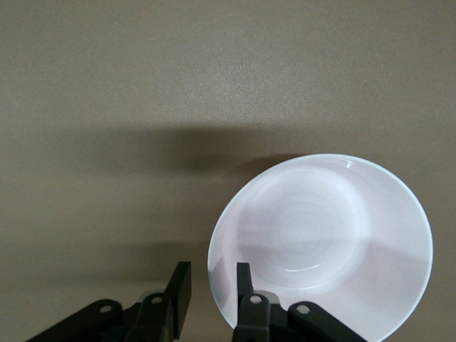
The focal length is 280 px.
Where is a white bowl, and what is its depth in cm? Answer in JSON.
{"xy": [331, 231], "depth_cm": 18.4}
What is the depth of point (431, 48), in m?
0.163
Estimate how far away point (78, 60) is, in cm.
16.2
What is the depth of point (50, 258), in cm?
18.8
